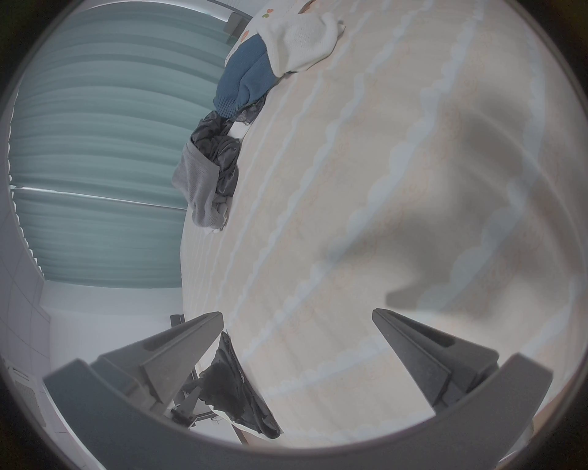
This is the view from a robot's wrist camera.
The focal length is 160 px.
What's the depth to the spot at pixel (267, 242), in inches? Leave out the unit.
8.1
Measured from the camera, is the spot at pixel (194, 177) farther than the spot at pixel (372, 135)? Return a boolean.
True
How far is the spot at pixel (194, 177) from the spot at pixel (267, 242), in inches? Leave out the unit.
9.1
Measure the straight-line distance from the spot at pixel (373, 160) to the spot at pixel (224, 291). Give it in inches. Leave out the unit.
13.6
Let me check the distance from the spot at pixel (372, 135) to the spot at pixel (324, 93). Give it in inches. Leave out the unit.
3.9
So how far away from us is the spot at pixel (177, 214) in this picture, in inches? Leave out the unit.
56.5
